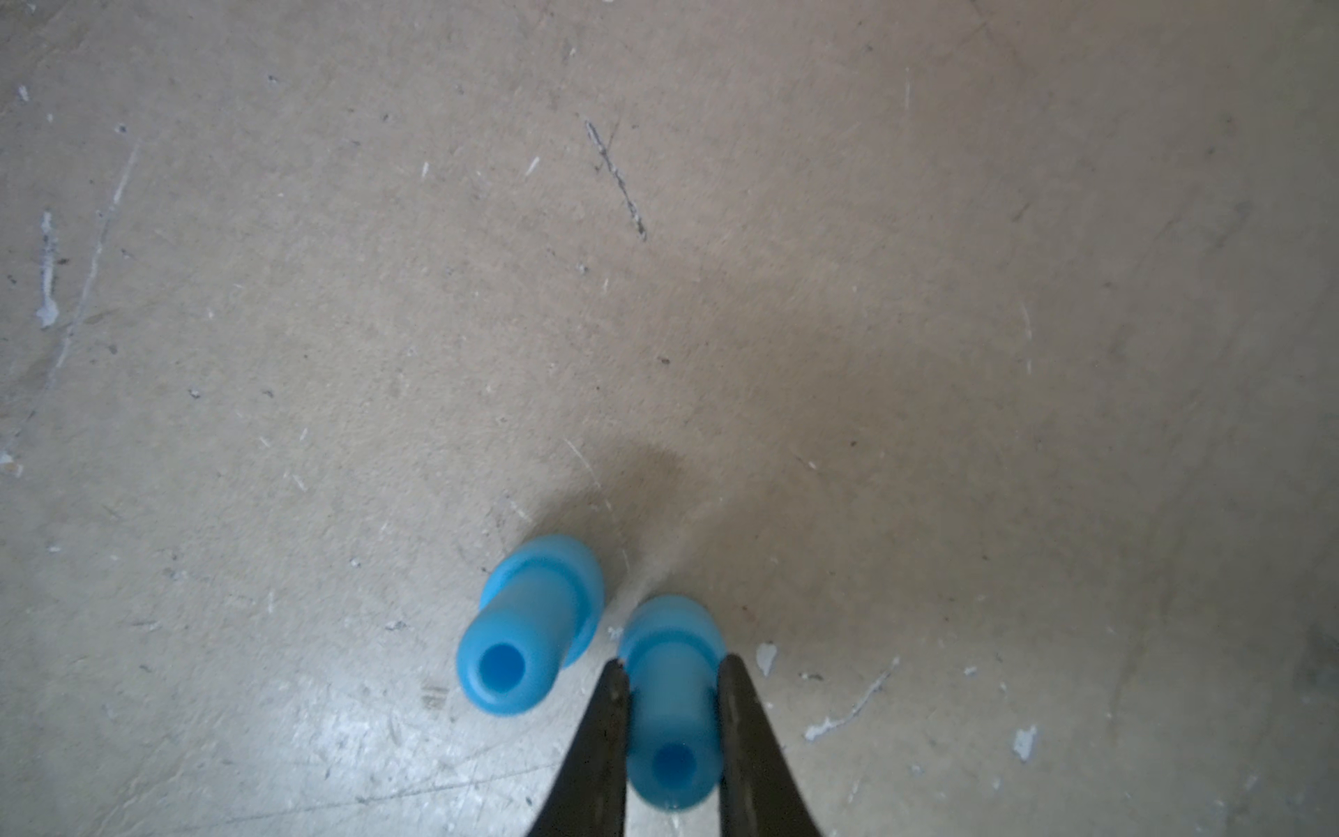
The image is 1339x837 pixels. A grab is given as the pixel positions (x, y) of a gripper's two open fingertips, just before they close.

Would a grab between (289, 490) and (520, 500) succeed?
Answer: No

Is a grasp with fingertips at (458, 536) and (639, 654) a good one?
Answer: Yes

